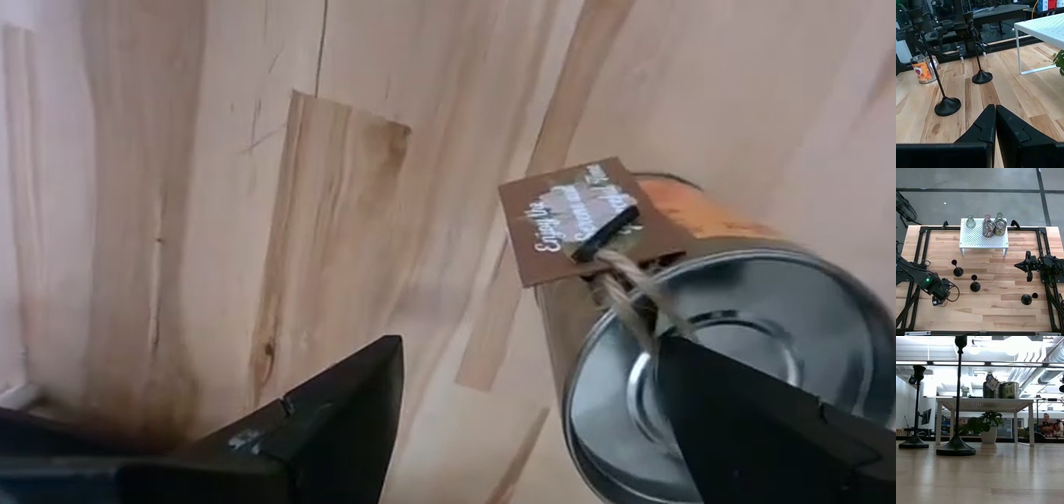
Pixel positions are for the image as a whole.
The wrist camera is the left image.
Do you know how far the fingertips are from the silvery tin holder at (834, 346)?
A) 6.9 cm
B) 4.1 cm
A)
